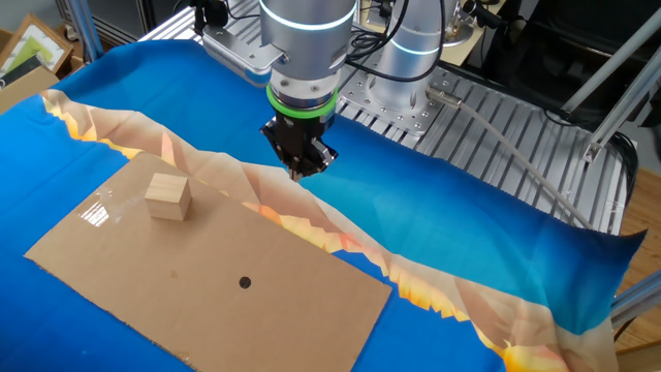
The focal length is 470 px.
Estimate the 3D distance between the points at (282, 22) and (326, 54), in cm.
5.8
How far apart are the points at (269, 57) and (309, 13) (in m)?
0.087
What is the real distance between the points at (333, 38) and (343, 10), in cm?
3.1
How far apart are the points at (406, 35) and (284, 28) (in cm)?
59.0
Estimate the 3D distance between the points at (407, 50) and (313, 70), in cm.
57.1
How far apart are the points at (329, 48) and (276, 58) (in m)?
0.060
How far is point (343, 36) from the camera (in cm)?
49.0
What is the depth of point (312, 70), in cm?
50.5
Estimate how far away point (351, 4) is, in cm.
46.5
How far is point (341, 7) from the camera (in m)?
0.451
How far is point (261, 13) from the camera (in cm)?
49.6
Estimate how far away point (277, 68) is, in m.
0.513
